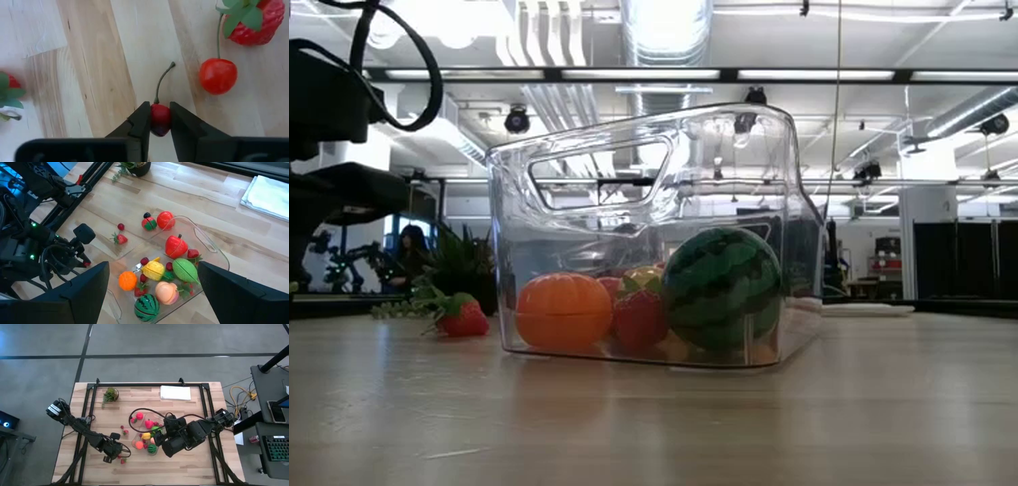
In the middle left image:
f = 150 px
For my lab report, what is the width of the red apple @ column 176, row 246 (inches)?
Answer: 2.3 in
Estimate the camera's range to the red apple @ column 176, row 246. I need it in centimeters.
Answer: 38.0 cm
